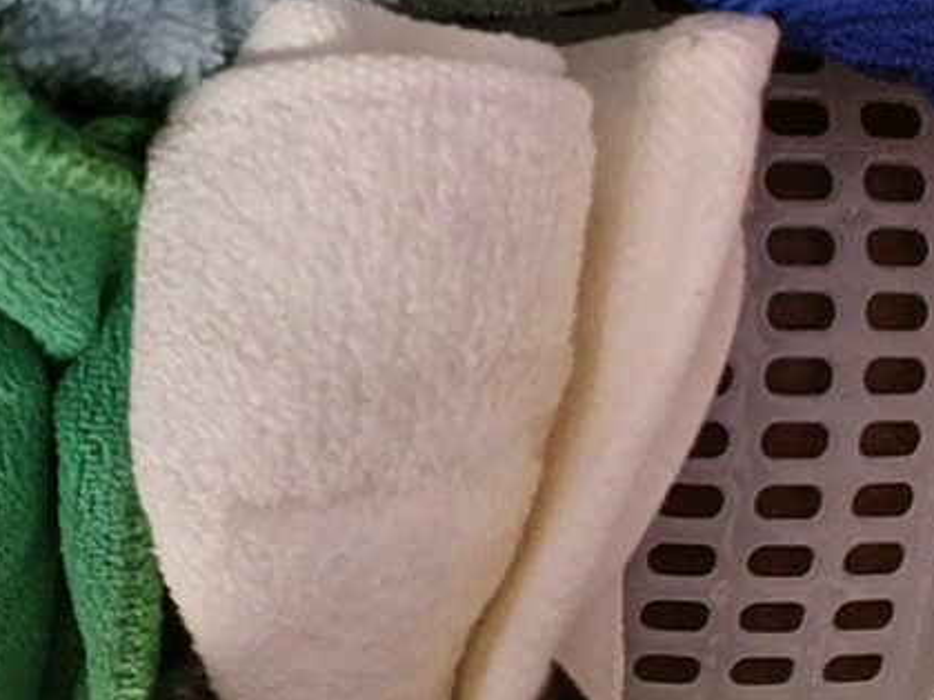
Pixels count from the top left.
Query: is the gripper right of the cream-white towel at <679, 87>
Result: Nope.
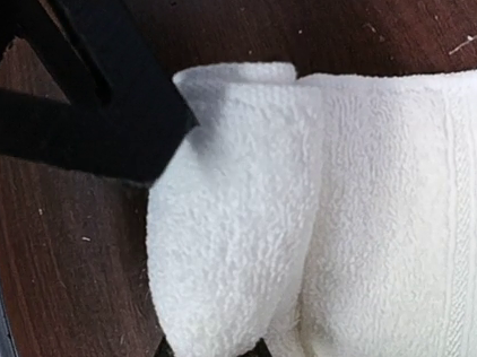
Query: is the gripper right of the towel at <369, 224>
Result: Nope.
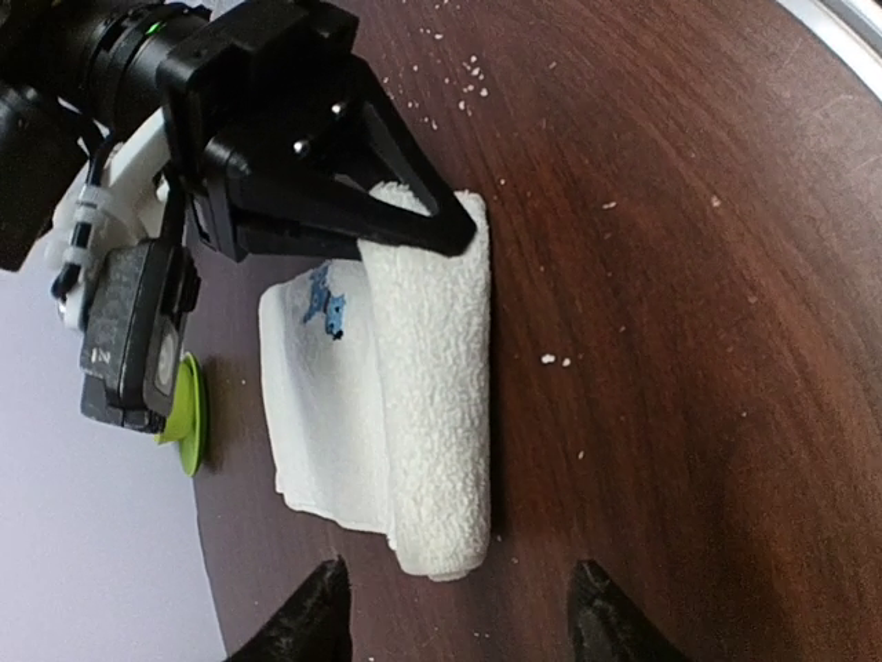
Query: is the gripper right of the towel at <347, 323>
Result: Yep.
